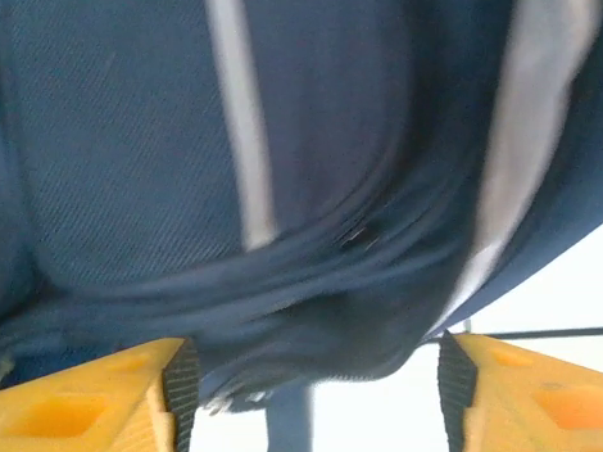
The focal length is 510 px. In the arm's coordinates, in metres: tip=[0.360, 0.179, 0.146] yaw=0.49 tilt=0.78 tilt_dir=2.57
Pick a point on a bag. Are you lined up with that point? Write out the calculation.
Bag: at (231, 118)
Where the gripper would land, going straight down: (423, 325)
Error right in the image ~ -0.048 m
Error up in the image ~ 0.065 m
Image right, in the arm's axes = (cos(yaw), sin(yaw)) = (cos(0.49), sin(0.49)) = (0.882, 0.471)
Image up, in the arm's axes = (-sin(yaw), cos(yaw)) = (-0.471, 0.882)
Move = error right * image right + error up * image up = -0.048 * (0.882, 0.471) + 0.065 * (-0.471, 0.882) = (-0.073, 0.035) m
Target = tip + move = (0.360, 0.179) + (-0.073, 0.035) = (0.287, 0.214) m
Distance to move = sqrt((-0.073)**2 + 0.035**2) = 0.081 m
Lined up (within 0.02 m)? 0.081 >= 0.02, so no
